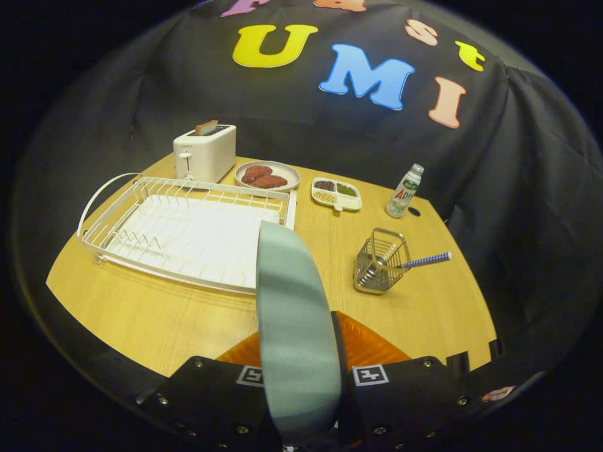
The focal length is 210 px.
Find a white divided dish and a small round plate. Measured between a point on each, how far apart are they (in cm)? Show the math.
White divided dish: at (338, 199), depth ≈ 59.5 cm
Small round plate: at (282, 170), depth ≈ 66.4 cm
Gap across the image ≈ 22.5 cm
Depth gap = 66.4 - 59.5 = 6.9 cm
Distance = √(gap across the image² + depth gap²) = √(22.5² + 6.9²) = 23.5 cm
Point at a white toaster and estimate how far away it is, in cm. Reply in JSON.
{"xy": [204, 152], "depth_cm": 40.7}
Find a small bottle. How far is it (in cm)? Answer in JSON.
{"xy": [408, 186], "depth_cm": 53.7}
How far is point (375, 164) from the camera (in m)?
0.833
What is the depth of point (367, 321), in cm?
31.2
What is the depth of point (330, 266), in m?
0.398
